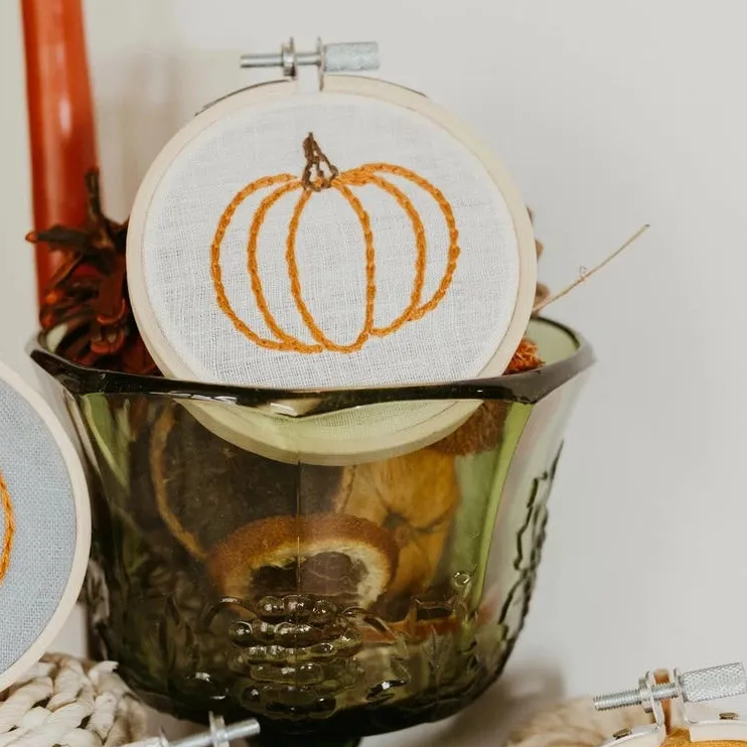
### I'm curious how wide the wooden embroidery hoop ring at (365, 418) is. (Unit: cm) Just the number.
9.8

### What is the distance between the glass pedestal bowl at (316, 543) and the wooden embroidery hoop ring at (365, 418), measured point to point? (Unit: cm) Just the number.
3.8

